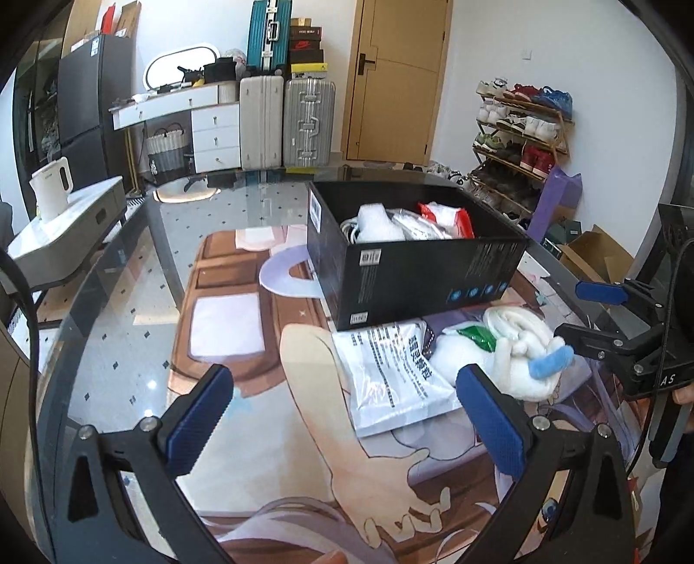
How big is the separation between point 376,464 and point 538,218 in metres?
1.541

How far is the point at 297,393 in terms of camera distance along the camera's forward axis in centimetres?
15.2

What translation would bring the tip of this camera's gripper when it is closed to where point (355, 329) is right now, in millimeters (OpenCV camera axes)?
(8, -4, 66)

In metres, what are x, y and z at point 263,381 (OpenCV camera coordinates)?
(-0.051, 0.058, 0.155)

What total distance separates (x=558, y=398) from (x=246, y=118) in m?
1.947

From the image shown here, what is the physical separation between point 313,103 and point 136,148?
58.48 inches

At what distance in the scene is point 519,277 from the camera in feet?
0.925

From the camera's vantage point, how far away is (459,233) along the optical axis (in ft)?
0.773

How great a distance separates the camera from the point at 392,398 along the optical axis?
0.148 meters

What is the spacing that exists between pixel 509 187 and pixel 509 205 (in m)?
0.153

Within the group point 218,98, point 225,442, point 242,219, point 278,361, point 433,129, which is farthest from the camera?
point 433,129

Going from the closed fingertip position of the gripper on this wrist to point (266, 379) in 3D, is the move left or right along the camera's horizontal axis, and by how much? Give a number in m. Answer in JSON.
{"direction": "left", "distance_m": 0.050}

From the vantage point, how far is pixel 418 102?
2013 millimetres

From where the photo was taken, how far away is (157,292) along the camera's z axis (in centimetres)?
20.5

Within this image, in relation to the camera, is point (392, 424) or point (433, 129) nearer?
point (392, 424)

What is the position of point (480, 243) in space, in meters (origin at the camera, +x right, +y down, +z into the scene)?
(0.100, -0.033, 0.179)

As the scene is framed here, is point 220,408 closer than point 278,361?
Yes

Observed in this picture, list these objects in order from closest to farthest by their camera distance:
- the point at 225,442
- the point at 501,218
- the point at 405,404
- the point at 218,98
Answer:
the point at 225,442 < the point at 405,404 < the point at 501,218 < the point at 218,98

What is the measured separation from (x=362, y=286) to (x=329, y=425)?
8.8cm

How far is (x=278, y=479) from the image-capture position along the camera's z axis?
0.360 feet

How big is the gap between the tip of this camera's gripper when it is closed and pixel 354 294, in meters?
0.053

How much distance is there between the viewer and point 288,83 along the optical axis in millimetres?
1350

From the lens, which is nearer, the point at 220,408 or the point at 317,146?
the point at 220,408

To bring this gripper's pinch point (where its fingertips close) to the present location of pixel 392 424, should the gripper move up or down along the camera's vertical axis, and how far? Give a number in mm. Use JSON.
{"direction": "down", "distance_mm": 43}

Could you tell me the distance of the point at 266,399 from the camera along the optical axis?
5.75 inches

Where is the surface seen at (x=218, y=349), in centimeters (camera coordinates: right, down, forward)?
(-8.9, 4.3, 16.8)

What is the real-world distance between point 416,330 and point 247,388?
119mm
